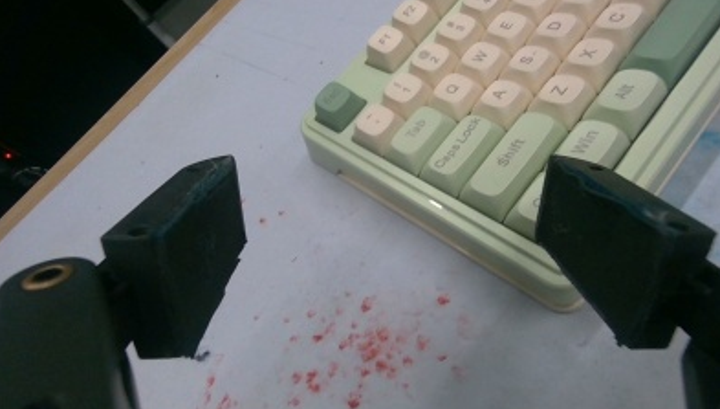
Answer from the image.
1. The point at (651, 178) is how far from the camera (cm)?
Approx. 12 cm.
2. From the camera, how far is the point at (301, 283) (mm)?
Approx. 183 mm.
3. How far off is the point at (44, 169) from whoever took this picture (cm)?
Approx. 148 cm.
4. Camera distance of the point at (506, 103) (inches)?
Approx. 6 in.
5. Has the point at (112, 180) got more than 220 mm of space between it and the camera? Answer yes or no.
Yes.
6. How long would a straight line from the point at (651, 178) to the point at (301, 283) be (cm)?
Approx. 14 cm.
